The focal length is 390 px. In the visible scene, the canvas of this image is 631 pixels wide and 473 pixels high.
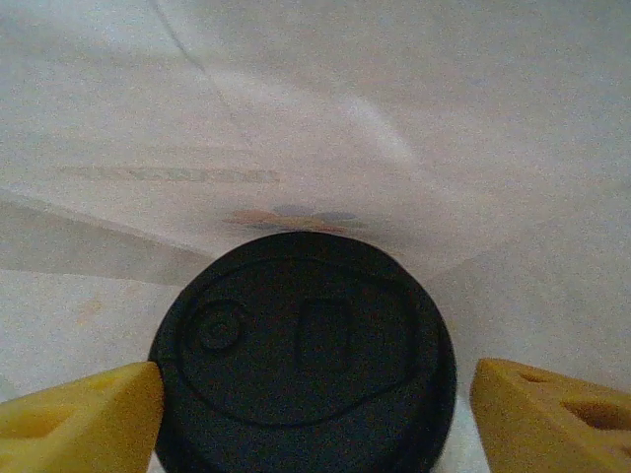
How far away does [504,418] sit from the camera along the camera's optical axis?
77 mm

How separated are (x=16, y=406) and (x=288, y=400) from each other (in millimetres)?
53

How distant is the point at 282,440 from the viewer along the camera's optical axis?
0.284 feet

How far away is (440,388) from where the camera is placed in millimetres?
94

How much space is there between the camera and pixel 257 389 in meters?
0.09

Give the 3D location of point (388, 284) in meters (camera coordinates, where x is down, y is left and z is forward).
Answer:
(0.013, -0.021, 0.107)

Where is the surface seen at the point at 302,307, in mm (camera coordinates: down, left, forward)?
(19, 2, 105)

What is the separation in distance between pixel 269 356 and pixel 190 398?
0.069 ft

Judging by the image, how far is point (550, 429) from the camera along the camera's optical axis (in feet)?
0.21

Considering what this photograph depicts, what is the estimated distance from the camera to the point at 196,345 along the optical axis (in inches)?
3.94

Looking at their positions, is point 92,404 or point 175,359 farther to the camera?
point 175,359

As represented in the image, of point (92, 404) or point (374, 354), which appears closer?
point (92, 404)

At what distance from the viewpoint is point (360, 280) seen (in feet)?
0.35

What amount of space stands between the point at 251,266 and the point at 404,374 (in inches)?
2.00

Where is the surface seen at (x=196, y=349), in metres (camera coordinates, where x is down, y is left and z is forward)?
(0.029, 0.029, 0.099)

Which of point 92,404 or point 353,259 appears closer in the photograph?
point 92,404

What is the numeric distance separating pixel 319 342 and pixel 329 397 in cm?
1.4

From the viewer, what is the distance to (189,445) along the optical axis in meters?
0.09

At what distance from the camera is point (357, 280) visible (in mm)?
108

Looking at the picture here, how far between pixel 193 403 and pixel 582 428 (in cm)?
7.8

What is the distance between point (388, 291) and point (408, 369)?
2.1 centimetres
